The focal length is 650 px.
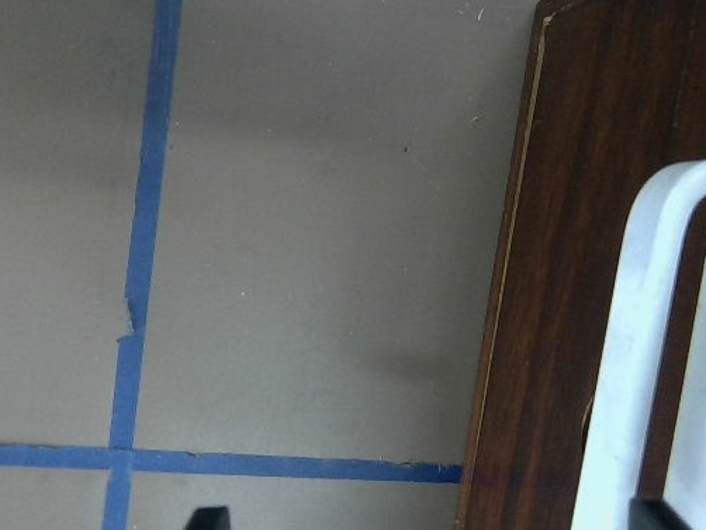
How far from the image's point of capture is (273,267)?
0.958ft

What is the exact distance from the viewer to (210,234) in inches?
11.23

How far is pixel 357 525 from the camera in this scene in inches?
12.30

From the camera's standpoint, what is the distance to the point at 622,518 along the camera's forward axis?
0.149 meters

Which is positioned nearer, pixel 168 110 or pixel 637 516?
pixel 637 516

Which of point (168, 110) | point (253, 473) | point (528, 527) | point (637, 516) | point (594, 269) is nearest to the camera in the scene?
point (637, 516)

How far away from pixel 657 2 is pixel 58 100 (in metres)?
0.228

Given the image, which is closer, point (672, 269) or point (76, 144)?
point (672, 269)

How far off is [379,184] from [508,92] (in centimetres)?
7.7

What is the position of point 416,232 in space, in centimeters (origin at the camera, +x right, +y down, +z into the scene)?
(3.0, -1.5, 30.3)

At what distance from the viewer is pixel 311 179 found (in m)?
0.291

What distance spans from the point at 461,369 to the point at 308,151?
0.127 meters

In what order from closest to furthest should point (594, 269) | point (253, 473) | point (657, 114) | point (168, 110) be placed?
point (657, 114)
point (594, 269)
point (168, 110)
point (253, 473)

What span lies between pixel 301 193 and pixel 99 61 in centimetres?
9.8

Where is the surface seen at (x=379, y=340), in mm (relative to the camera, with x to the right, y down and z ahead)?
(12, 36, 305)

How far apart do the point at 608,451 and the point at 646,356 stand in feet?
0.081

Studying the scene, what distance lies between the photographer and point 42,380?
0.911ft

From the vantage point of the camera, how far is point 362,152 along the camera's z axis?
0.966ft

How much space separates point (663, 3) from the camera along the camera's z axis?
21.0 cm

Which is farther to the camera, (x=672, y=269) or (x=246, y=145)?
(x=246, y=145)

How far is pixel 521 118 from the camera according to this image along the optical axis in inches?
11.94

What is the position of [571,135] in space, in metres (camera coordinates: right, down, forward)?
(0.087, -0.052, 0.256)

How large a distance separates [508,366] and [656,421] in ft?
0.344
